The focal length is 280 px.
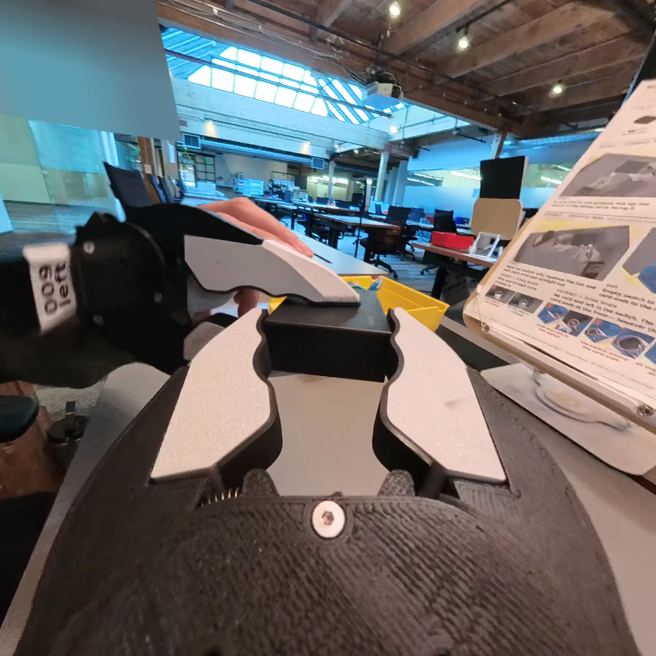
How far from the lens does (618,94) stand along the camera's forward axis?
447.8cm

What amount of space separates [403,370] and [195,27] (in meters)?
5.647

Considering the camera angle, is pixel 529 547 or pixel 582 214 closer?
pixel 529 547

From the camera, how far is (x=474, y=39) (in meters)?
4.120

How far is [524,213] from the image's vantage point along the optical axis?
2608mm

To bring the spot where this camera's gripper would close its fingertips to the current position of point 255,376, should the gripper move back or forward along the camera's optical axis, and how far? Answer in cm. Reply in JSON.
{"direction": "back", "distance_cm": 5.8}

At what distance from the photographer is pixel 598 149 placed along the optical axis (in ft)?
1.400

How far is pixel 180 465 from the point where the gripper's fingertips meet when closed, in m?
0.097

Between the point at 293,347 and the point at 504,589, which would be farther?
the point at 293,347

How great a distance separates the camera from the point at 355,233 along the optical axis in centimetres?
475.8

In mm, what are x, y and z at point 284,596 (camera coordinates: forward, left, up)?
(41, 7, -40)

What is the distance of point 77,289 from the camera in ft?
0.485

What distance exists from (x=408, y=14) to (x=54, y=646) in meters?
5.888

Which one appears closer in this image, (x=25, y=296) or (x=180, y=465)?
(x=180, y=465)

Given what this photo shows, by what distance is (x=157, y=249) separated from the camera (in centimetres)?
13.9

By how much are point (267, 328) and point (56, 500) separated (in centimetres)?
27.9

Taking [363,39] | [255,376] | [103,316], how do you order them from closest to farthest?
[255,376]
[103,316]
[363,39]

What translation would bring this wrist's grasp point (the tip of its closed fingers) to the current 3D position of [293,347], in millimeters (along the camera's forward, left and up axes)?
(-28, 15, -16)

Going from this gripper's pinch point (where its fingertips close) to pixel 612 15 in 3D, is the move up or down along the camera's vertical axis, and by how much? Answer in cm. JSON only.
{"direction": "up", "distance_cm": 366.8}

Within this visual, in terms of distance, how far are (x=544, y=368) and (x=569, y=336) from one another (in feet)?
0.167

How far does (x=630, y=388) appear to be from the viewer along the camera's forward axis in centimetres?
29.6

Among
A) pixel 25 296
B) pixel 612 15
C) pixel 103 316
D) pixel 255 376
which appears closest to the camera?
pixel 255 376

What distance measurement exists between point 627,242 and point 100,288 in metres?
0.550

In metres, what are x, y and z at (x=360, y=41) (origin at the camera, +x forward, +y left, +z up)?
(4.129, -0.495, 4.298)

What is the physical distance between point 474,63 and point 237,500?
6434 millimetres

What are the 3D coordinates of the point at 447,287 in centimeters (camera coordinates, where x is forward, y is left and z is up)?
(276.7, -119.7, 40.4)

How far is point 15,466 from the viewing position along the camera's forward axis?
2.322 ft
